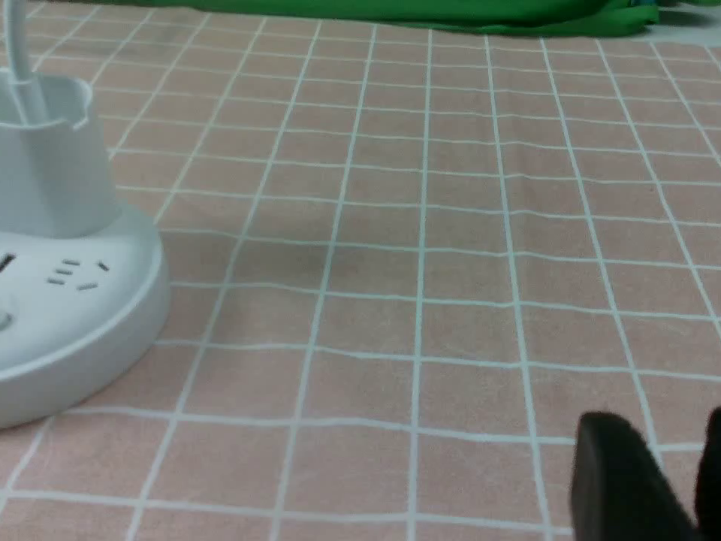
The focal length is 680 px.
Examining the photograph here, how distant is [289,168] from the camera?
0.412 metres

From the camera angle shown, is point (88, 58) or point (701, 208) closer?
point (701, 208)

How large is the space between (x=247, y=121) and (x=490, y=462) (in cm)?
28.8

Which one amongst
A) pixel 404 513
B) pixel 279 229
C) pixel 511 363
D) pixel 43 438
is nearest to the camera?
pixel 404 513

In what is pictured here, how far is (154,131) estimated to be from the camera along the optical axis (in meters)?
0.441

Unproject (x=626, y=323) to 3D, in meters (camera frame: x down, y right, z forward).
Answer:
(0.025, 0.126, 0.315)

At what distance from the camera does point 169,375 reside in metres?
0.289

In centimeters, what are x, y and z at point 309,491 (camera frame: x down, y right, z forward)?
(8.0, -1.9, 24.8)

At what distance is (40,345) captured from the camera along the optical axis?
265mm

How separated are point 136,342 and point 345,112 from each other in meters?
0.240

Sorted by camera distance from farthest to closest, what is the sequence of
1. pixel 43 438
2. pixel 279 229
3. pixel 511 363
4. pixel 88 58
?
pixel 88 58
pixel 279 229
pixel 511 363
pixel 43 438

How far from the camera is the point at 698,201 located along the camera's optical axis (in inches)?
15.45

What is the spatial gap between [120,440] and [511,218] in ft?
0.750

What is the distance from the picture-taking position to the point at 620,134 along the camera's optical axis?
1.475ft

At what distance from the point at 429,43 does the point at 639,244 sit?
0.277 metres

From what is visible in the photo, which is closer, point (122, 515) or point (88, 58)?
point (122, 515)

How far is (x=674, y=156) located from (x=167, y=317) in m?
0.326

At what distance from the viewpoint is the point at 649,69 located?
0.528 m

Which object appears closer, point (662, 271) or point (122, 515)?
point (122, 515)

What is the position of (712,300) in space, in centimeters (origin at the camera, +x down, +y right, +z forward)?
(1.5, 17.4, 32.7)

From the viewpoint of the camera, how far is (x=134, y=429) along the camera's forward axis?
268 mm

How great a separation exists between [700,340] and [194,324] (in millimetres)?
232

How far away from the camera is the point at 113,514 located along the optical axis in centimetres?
24.1
